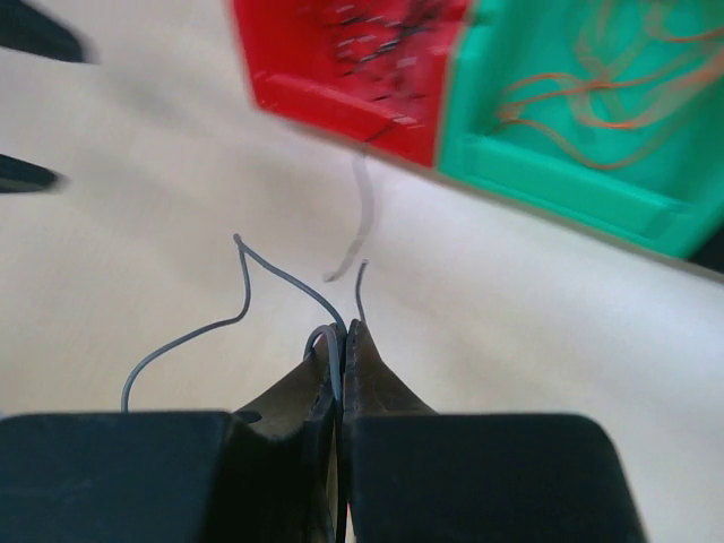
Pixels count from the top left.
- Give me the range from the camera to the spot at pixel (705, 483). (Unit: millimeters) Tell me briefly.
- Depth: 224 mm.
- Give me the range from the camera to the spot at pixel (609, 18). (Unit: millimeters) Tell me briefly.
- Depth: 232 mm.
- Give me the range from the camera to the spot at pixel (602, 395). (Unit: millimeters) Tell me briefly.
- Depth: 238 mm.
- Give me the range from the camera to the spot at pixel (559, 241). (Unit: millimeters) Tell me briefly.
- Depth: 243 mm.
